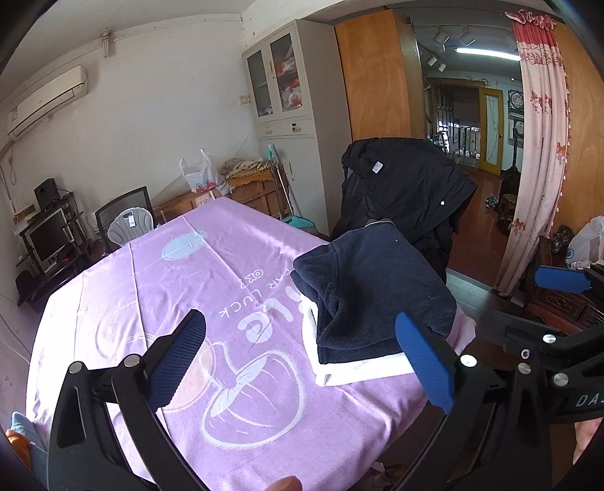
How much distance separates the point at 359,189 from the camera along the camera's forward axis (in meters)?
0.873

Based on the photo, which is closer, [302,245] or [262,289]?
[262,289]

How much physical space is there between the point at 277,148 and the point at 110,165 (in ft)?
4.936

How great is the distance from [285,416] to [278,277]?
0.913ft

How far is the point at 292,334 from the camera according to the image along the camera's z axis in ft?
1.132

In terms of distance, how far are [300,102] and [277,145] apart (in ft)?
1.731

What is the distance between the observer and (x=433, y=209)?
2.133 ft

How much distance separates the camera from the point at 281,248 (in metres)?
0.546

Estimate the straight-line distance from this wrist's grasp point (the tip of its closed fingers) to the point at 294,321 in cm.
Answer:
25.1

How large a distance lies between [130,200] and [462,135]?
605.1cm

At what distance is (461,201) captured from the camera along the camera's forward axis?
60.3 centimetres

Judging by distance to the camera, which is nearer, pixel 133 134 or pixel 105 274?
pixel 105 274

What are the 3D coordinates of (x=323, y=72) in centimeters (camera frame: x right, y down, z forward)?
(17.4, -128.9, 135.4)

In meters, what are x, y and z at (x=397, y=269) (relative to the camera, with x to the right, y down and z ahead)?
(0.122, 0.027, 0.274)

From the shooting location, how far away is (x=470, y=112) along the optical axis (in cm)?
348.6

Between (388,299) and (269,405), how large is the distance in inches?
7.86

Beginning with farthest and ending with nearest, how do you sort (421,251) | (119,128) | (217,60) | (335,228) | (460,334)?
1. (217,60)
2. (119,128)
3. (335,228)
4. (421,251)
5. (460,334)

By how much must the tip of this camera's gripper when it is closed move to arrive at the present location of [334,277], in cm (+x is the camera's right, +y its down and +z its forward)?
(4.4, 0.3, 16.3)

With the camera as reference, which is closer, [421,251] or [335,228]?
[421,251]

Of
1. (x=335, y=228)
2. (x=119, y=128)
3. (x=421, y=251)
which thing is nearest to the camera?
(x=421, y=251)

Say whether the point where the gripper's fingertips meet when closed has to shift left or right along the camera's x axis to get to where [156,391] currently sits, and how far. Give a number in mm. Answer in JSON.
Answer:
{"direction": "left", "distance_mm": 52}

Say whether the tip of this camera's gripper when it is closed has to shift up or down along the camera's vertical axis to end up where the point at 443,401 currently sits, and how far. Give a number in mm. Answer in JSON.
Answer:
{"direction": "down", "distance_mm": 20}

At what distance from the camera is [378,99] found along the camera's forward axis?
4.637 feet

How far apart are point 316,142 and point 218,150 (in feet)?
3.186

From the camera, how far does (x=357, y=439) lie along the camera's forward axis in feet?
0.615

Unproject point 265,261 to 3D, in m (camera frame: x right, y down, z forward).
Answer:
(-0.076, 0.032, 0.516)

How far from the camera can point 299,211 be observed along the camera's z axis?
217.5 cm
